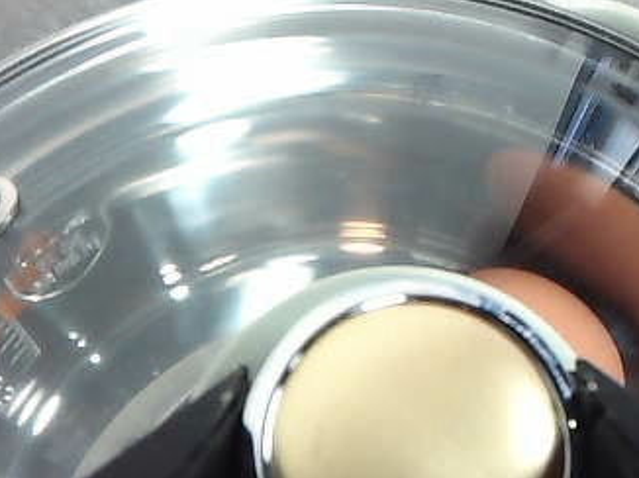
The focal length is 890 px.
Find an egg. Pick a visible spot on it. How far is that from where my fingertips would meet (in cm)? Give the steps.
Where the fingertips would meet: at (411, 396), depth ≈ 13.3 cm
Egg: at (551, 302), depth ≈ 19.8 cm
Forward = object depth − fingertip depth = 19.8 − 13.3 = 6.5 cm
Right of the fingertips ≈ 3.1 cm
Down from the fingertips ≈ -0.8 cm
Distance = √(forward² + right² + down²) = √(6.5² + 3.1² + (-0.8)²) = 7.2 cm
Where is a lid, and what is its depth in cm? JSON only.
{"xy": [30, 283], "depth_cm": 18.6}
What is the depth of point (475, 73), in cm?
20.0
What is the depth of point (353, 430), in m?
0.109
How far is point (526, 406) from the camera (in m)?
0.112
